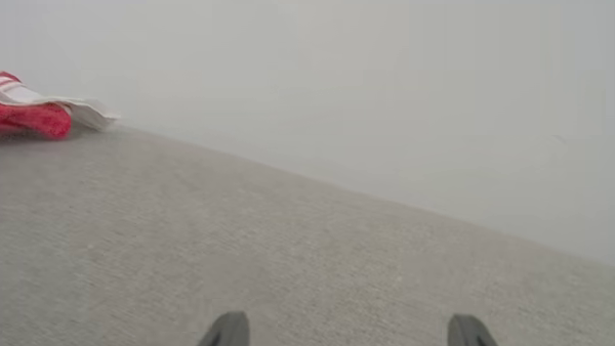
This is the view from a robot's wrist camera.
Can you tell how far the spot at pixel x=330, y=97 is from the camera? roughly 60.7 cm
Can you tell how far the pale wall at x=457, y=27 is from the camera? roughly 51.5 cm
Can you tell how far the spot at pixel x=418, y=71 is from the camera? roughly 54.7 cm
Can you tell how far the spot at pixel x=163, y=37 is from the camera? roughly 69.7 cm
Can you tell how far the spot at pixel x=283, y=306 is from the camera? roughly 23.7 cm
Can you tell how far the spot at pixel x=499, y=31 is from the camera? roughly 49.8 cm
